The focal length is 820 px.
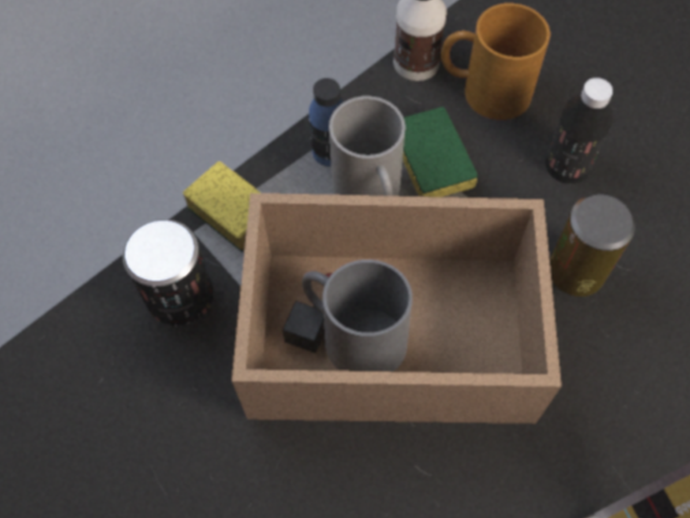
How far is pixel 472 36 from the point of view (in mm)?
969

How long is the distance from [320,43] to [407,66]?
36.32 inches

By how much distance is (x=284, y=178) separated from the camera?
995 millimetres

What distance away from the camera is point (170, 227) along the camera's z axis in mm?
840

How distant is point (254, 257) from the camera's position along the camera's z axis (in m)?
0.811

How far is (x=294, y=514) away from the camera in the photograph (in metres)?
0.816

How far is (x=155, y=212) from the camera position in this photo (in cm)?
171.4

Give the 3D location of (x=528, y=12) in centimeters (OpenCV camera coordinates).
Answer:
(21.8, -29.3, 97.0)

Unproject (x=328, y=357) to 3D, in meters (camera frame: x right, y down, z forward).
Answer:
(-0.017, 0.105, 0.887)

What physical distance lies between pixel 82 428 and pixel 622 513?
0.543 meters

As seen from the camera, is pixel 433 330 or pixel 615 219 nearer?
pixel 615 219

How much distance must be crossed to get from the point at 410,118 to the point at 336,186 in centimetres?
13.4

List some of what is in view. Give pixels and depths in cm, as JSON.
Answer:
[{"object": "mug", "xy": [366, 137], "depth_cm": 97.1}, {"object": "sponge", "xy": [222, 202], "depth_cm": 93.7}, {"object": "bottle", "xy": [323, 118], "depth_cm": 92.2}]

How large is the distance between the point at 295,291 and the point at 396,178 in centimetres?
17.3

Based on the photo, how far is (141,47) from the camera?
1.917 meters

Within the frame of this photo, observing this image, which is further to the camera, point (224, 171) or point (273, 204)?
point (224, 171)

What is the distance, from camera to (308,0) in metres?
1.980
